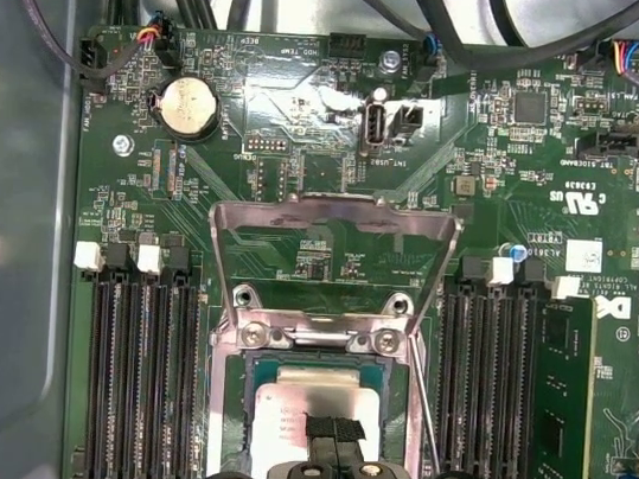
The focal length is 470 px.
Range to the cpu at pixel (289, 397)? Answer: ~16.0 cm
What is the distance between the spot at pixel (449, 403) and the cpu at pixel (289, 397), measured point to point? Answer: ~5.8 cm
The spot at pixel (66, 414) — depth? Answer: ~16.3 cm
Could you estimate how far the spot at pixel (411, 56) is from the camera? Answer: ~17.5 cm
Give me the depth of the spot at pixel (449, 403). Answer: ~16.8 cm
What's the depth to the spot at pixel (113, 381)? Answer: ~16.4 cm
What's the z-distance of the spot at pixel (202, 198) from the camera? Answer: ~17.0 cm
Say the depth of the spot at pixel (588, 151). Answer: ~17.1 cm
